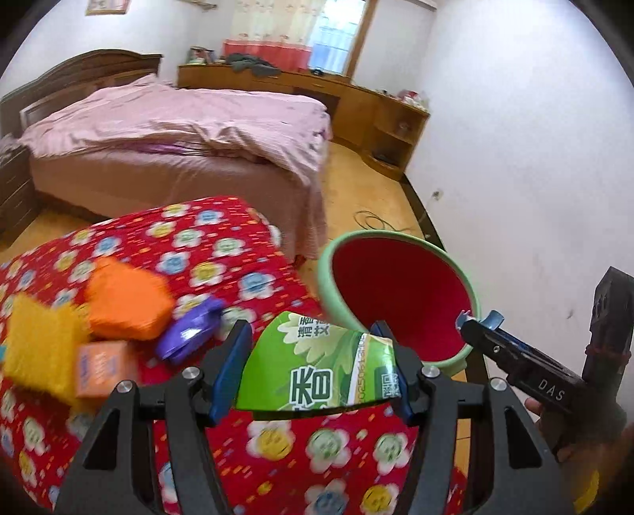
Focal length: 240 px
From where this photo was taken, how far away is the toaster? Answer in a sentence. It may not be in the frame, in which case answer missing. missing
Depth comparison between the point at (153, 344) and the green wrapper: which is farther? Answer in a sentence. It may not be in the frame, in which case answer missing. Between the point at (153, 344) and the green wrapper, the object deeper in the scene is the point at (153, 344).
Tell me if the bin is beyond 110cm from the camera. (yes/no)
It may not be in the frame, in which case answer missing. No
